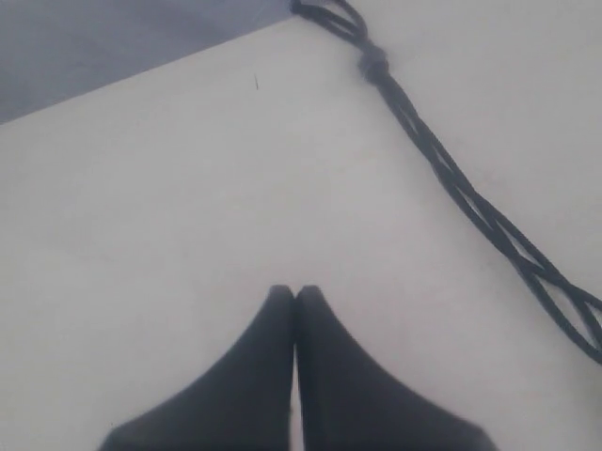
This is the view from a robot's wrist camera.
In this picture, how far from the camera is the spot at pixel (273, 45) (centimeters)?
51.2 centimeters
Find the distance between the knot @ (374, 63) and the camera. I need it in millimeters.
453 millimeters
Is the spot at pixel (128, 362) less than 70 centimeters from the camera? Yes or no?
Yes
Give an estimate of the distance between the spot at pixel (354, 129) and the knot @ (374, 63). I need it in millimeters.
72 millimeters
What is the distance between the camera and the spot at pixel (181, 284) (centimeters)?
38.5 centimeters
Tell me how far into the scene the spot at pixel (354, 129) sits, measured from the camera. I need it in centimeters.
43.8 centimeters
